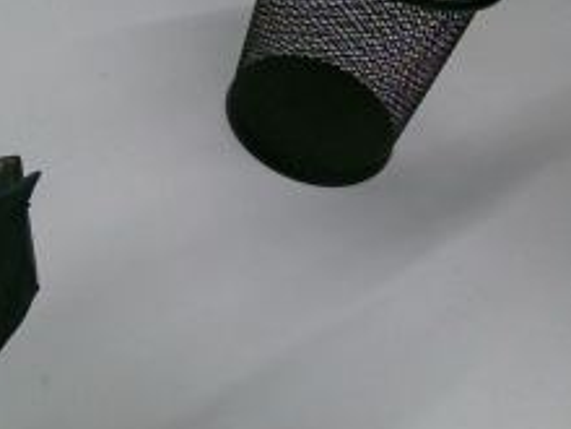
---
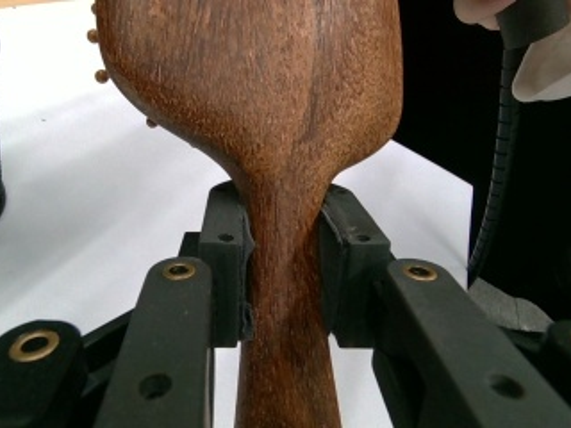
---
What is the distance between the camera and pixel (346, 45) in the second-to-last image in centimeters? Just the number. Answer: 19.5
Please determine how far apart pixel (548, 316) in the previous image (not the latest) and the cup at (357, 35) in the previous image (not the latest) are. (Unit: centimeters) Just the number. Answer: 14.4
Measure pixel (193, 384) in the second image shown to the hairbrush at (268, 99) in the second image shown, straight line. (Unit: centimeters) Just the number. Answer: 6.9
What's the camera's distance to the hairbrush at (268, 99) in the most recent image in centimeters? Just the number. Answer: 9.6
